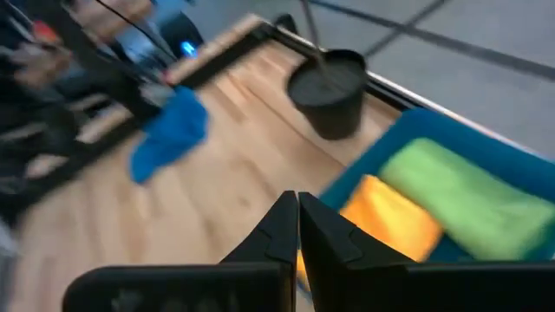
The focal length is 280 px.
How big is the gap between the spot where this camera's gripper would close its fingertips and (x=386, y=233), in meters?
0.229

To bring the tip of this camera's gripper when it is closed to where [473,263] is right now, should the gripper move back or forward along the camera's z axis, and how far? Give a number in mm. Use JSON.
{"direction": "back", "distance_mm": 74}

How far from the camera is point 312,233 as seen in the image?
0.264 ft

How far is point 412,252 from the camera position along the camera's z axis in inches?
11.25

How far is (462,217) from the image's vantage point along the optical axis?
0.279 metres

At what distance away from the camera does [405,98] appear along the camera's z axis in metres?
0.429

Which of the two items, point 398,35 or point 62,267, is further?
point 398,35

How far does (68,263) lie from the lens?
498mm

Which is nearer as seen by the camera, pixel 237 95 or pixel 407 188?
pixel 407 188

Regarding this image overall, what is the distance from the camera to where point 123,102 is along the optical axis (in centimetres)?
63.0

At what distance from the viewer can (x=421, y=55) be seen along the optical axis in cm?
168.6

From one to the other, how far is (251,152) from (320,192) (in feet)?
0.516

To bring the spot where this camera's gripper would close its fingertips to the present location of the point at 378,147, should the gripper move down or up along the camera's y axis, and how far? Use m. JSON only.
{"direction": "up", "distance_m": 0.028}

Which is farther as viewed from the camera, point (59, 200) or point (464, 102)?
point (464, 102)

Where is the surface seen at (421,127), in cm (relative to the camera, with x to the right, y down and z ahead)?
(18.0, -3.5, 34.8)

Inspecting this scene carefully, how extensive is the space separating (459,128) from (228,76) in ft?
1.686

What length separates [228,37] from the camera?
2.597 ft

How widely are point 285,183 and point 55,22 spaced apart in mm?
516

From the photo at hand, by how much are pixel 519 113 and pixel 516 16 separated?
29.58 inches

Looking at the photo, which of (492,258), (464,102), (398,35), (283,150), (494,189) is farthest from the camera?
(398,35)

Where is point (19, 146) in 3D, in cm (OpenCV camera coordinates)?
(-26.4, -0.9, 28.8)

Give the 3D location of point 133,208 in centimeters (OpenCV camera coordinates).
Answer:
(-26.4, 9.8, 52.3)

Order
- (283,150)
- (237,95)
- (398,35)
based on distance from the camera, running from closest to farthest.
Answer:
(283,150) → (237,95) → (398,35)

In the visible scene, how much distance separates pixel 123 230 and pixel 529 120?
1.566 meters

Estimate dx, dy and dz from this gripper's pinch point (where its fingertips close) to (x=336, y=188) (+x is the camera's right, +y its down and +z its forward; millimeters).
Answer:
(61, 21, 228)

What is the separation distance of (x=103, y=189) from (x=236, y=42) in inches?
18.67

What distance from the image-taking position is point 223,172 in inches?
19.48
